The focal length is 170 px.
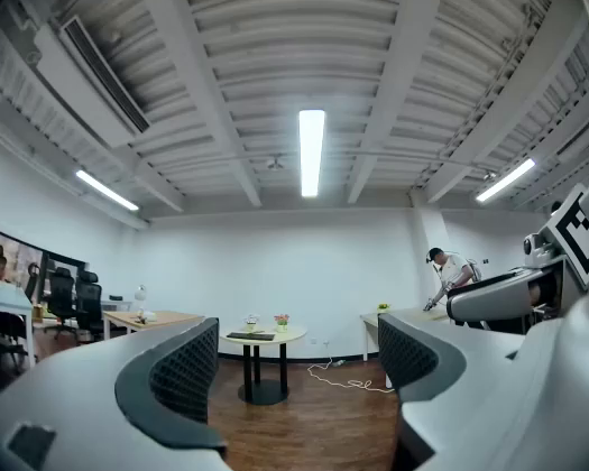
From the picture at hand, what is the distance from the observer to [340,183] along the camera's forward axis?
300.4 cm

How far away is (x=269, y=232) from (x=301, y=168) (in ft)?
5.27

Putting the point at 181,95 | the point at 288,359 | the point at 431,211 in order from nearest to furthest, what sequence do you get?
1. the point at 181,95
2. the point at 288,359
3. the point at 431,211

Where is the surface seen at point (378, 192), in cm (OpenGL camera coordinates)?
(170.4, 88.5, -315.4)

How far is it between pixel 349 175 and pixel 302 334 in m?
2.56

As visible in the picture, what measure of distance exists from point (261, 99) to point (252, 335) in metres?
2.40

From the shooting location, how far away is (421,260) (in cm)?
274.3

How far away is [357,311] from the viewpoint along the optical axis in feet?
8.46

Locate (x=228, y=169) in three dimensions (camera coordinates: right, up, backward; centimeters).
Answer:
(-110.8, 109.1, -263.8)

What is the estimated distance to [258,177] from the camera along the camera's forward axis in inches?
112.24

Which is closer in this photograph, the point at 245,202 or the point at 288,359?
the point at 288,359

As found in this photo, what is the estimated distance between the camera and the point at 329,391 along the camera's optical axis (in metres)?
1.51

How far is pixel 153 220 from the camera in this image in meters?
3.38

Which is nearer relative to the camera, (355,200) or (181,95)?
(181,95)

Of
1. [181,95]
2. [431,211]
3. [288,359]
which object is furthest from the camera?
[431,211]

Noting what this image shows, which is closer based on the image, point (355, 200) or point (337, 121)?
point (337, 121)

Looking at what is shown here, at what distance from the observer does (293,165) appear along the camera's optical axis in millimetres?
2580

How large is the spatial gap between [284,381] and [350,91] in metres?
3.27

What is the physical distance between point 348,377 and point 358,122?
3319 millimetres

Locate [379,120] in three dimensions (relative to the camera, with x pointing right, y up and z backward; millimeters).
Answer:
(886, 1221, -1460)

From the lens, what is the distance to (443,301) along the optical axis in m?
2.21

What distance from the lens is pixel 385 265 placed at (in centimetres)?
277.7

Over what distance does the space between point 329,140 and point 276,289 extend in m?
2.44
